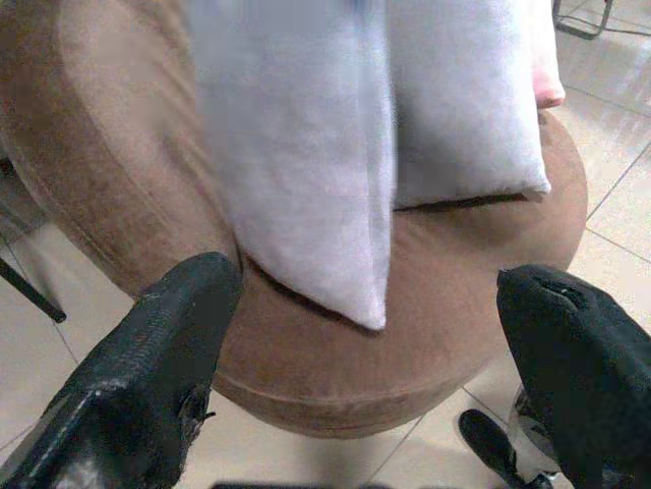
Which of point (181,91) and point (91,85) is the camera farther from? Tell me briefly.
It's point (181,91).

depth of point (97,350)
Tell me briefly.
I'd estimate 0.063 metres.

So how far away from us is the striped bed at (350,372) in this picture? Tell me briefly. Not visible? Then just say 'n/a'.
n/a

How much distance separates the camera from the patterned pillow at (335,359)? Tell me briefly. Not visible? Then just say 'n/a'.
n/a

